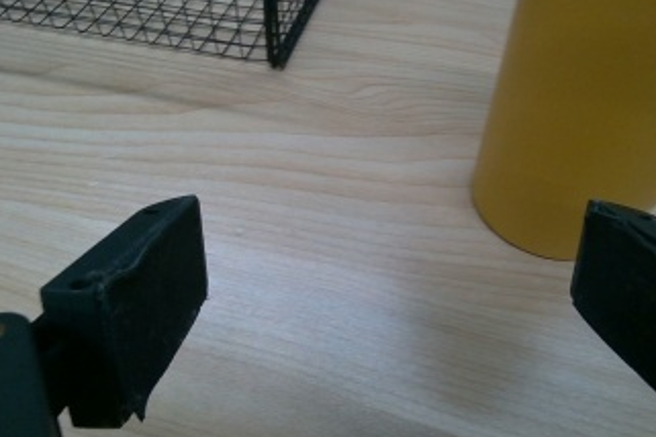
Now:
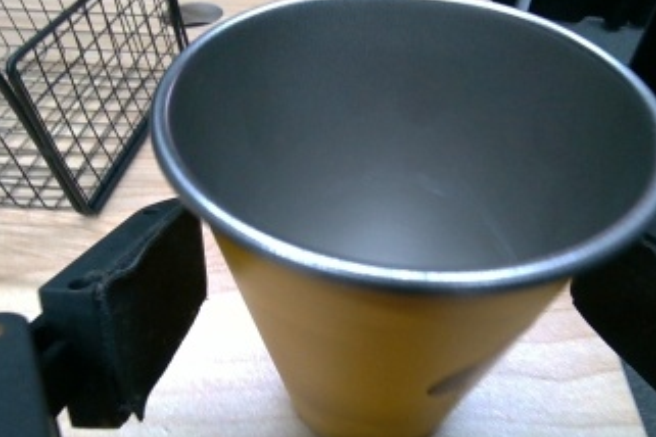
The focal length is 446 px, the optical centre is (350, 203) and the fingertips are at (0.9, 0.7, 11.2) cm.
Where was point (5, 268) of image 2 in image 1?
[214, 98]
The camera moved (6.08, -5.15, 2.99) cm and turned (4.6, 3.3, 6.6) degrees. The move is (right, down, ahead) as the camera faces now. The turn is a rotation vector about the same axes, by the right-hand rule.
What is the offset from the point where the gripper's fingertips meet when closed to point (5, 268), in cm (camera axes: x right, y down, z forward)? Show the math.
In image 1: (214, 98)
Lens distortion: small
Without the rotation = (214, 98) rotated by (-4.6, -3.3, -6.6) degrees = (178, 151)
Disparity in x = 178 - 5 = 173 px
Pixels from centre = 178 - 350 = -172 px
Depth = (focal length * move right - pixels from centre * move ahead) / disparity = (446 * 6.08 - (-172) * 2.99) / 173 = (2711.68 - (-514.28)) / 173 = 3225.96 / 173 = 18.6 cm
Right of the camera ~ -14.6 cm
Down from the camera ~ 2.7 cm
From the fingertips = (right, down, depth) - fingertips = (-14.6, 2.7, 18.6) - (0.9, 0.7, 11.2) = (-15.5, 2.0, 7.4) cm
Between the fingers? no
